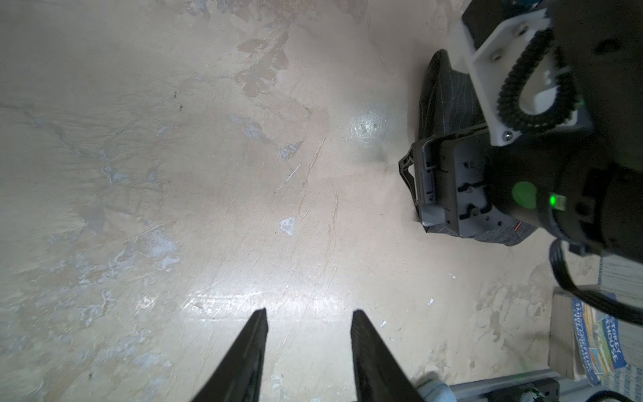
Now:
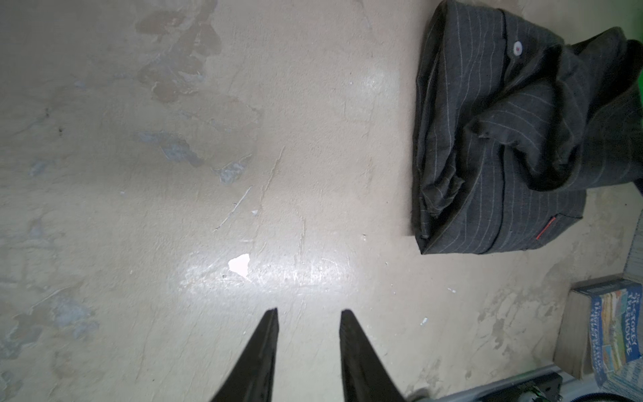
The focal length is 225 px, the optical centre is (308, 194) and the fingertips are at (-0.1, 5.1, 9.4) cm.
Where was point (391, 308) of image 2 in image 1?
[403, 284]
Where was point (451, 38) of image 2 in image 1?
[444, 73]
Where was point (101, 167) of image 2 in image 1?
[202, 135]
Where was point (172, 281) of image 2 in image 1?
[238, 231]
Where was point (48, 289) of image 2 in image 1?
[151, 223]
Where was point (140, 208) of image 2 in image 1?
[224, 169]
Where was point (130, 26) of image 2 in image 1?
[234, 46]
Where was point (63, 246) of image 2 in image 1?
[167, 191]
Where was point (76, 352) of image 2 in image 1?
[160, 281]
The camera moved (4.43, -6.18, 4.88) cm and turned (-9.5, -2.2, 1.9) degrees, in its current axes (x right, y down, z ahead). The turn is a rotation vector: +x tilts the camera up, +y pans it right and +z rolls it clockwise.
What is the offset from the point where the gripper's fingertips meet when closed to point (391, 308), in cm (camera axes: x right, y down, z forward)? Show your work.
In image 1: (403, 284)
Lens distortion: small
Corrected for the turn = (403, 284) rotated by (9.5, 2.2, -1.9) degrees = (411, 241)
Parallax in y = 241 - 308 = -67 px
Pixels from centre = 241 - 194 = 47 px
Depth = (focal length × move down - pixels from centre × move ahead) / parallax = (225 × (-6.18) - 47 × 4.88) / (-67) = (-1390.5 - 229.36) / (-67) = -1619.86 / (-67) = 24.2 cm
Right of the camera ≈ 9.0 cm
Down from the camera ≈ 11.5 cm
From the fingertips = (right, down, depth) - fingertips = (9.0, 11.5, 24.2) - (-0.1, 5.1, 9.4) = (9.1, 6.4, 14.8) cm
If I closed now, would that point be between the fingertips? no
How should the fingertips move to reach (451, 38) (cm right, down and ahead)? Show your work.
In image 1: (444, 73)
Lens distortion: small, but non-square pixels can throw off triangulation
Depth ≈ 18.6 cm
Right of the camera ≈ 11.9 cm
Down from the camera ≈ -12.1 cm
From the fingertips = (right, down, depth) - fingertips = (11.9, -12.1, 18.6) - (-0.1, 5.1, 9.4) = (12.0, -17.2, 9.2) cm
If I closed now, would that point be between the fingertips? no
